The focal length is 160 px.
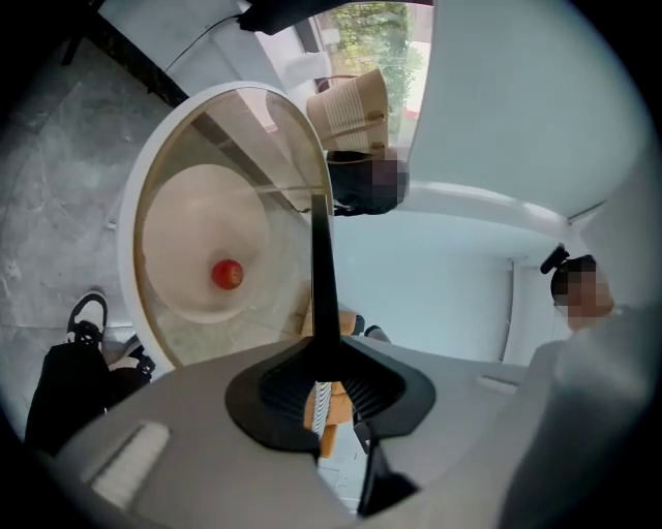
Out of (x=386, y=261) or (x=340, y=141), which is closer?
(x=340, y=141)

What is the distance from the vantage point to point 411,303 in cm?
155.1

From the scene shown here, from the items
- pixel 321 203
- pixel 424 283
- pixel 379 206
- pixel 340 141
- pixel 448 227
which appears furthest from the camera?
pixel 424 283

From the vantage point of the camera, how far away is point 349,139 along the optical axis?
1.525 ft

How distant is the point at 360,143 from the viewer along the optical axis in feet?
1.570

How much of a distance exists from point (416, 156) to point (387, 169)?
318 mm

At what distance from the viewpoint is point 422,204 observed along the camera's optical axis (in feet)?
2.506

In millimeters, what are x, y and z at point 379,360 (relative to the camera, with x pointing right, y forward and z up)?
(26, 73, -52)

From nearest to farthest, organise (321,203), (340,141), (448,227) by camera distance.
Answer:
(321,203), (340,141), (448,227)

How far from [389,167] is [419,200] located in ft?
1.013

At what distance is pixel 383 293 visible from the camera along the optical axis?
5.634 feet

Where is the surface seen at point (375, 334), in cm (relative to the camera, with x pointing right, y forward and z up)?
(5.4, 17.3, -8.5)

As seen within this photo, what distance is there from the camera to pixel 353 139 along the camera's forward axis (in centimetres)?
46.5

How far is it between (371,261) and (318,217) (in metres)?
1.778

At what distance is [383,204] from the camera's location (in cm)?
62.8

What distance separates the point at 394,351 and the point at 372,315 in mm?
1804

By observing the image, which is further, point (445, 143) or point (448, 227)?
point (448, 227)

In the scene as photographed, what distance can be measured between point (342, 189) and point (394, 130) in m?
0.371

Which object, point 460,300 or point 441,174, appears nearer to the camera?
point 441,174

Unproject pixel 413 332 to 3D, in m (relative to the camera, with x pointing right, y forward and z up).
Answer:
(0.886, 1.490, -0.746)

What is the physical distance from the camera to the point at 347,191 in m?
0.635

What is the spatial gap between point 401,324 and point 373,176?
1.554m

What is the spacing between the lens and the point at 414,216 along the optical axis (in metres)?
0.898
